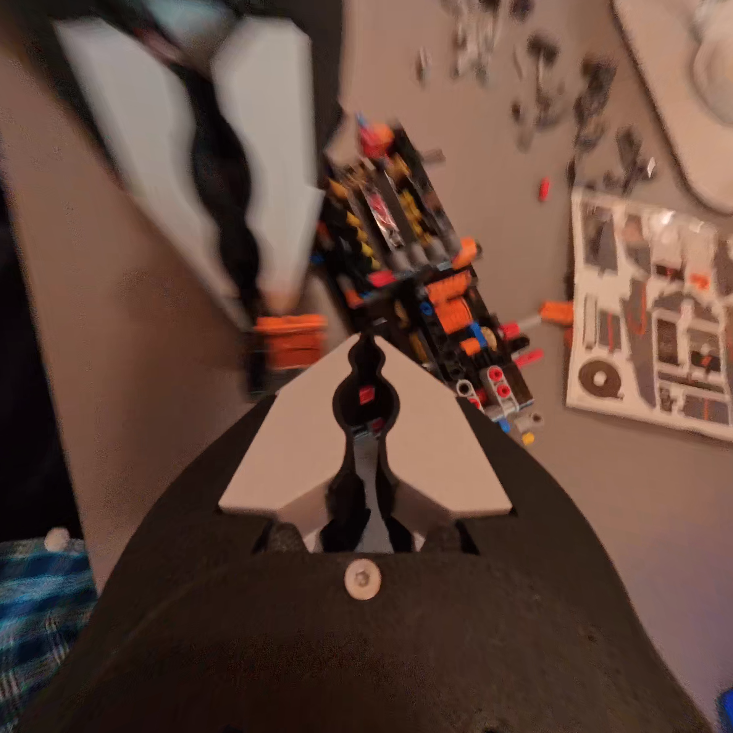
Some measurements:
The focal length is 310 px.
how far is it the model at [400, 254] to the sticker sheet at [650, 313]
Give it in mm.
174
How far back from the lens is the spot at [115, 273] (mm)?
158
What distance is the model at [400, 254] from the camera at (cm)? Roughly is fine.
14
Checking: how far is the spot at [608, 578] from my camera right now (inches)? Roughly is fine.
2
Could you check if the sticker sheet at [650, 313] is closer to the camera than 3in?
No.
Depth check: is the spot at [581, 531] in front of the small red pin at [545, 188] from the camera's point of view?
Yes.
